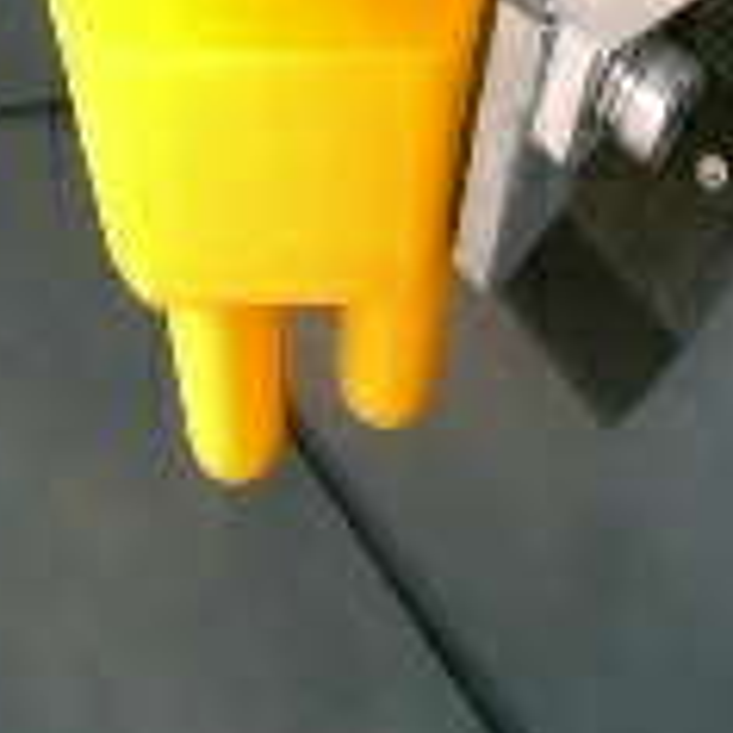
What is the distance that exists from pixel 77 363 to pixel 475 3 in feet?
1.314

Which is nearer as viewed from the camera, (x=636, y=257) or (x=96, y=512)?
(x=636, y=257)

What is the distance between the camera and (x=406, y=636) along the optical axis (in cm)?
44.3

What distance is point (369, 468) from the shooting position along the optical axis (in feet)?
1.510

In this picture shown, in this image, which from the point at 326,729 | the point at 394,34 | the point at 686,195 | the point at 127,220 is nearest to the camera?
the point at 394,34

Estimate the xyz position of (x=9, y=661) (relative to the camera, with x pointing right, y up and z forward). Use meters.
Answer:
(-0.159, -0.098, 0.430)

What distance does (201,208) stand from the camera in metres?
0.123

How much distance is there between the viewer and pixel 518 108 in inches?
4.41

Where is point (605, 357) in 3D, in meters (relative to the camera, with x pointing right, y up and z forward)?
(0.089, 0.003, 0.374)

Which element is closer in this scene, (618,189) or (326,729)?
(618,189)

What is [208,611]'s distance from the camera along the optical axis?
17.36 inches

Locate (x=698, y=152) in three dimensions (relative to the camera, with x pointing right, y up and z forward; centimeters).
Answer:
(12.3, 6.1, 36.8)

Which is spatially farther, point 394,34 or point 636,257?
point 636,257

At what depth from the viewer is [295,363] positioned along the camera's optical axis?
0.474 m

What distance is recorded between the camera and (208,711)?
0.428 meters

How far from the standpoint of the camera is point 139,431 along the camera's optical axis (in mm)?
467

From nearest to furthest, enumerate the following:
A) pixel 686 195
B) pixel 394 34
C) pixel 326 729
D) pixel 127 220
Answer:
1. pixel 394 34
2. pixel 127 220
3. pixel 686 195
4. pixel 326 729

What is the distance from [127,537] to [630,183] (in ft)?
0.821

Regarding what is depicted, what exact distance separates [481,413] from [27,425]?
21.7 centimetres

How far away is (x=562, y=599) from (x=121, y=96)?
34.3 cm

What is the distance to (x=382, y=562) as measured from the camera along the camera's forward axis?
46.2cm

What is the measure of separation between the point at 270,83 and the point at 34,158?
17.64 inches

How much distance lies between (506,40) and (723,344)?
0.971 ft
